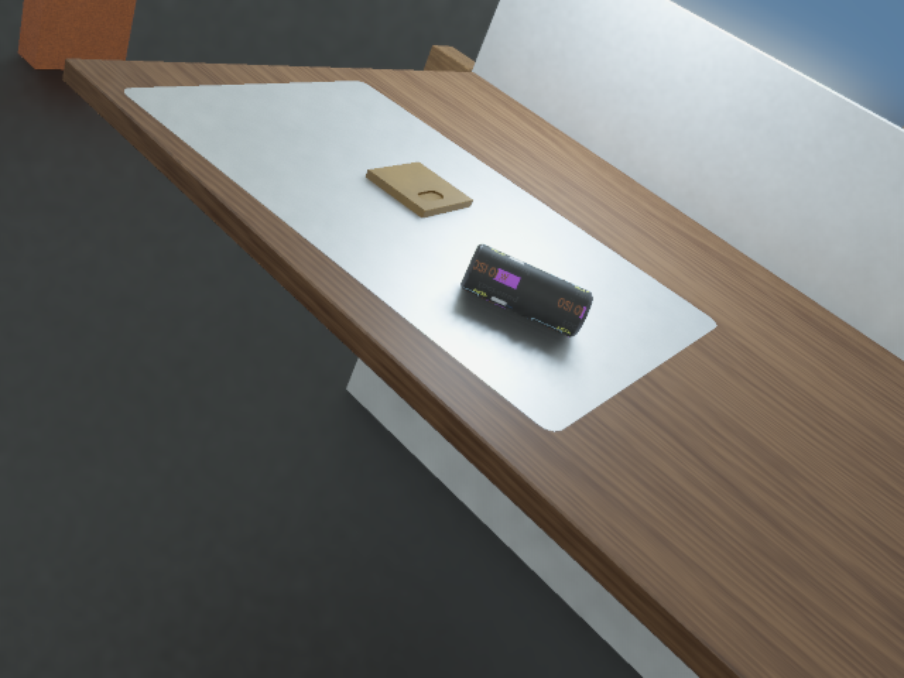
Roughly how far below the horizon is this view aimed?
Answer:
31°.
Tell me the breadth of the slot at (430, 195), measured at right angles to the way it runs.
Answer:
0.8 inches.
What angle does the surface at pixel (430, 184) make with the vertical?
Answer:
89°.
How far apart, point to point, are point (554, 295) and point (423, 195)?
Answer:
10.2 inches.
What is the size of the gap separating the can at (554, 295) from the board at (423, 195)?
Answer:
4.6 inches.
